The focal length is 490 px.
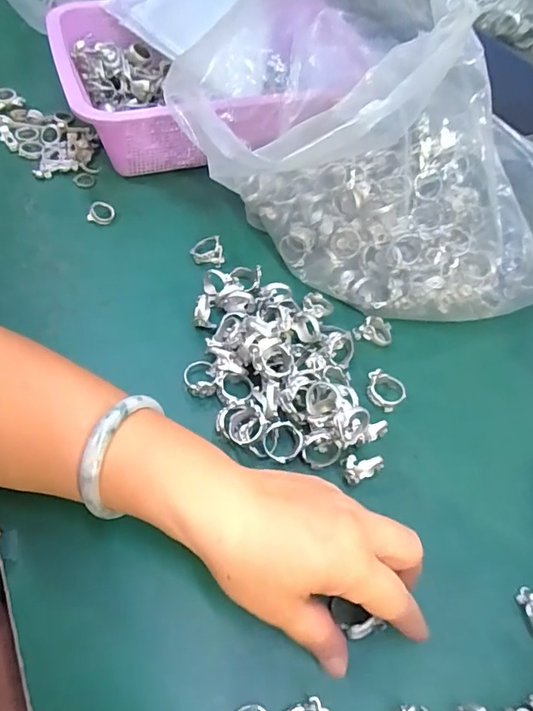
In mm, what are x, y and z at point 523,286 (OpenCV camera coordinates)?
(214, -58, 433)

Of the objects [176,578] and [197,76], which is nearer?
[176,578]

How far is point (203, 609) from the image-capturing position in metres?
0.27

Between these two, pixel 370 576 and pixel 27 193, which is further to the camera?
pixel 27 193

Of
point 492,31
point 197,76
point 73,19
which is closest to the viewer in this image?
point 197,76

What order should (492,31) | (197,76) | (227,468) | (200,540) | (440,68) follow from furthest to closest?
(492,31), (197,76), (440,68), (227,468), (200,540)

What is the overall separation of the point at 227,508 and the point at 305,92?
356mm

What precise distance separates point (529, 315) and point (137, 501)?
1.194 feet

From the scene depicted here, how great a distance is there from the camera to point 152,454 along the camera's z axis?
248 millimetres

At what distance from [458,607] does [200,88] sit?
41.8 centimetres

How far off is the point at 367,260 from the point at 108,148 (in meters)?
0.24

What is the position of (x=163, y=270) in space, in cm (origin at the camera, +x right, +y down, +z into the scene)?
(-8.7, -7.1, 40.6)

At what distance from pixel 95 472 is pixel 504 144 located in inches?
16.25

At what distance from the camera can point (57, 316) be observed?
1.197 ft

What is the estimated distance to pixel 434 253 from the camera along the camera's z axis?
40.4cm

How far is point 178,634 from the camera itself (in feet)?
0.86

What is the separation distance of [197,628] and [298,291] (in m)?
0.26

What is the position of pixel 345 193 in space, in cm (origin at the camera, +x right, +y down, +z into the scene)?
(6.3, -13.3, 41.2)

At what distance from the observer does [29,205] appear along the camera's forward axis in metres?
0.42

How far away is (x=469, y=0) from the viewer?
0.29 meters

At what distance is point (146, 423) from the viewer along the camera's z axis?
0.845 feet

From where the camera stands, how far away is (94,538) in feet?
0.93

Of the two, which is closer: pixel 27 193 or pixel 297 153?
pixel 297 153
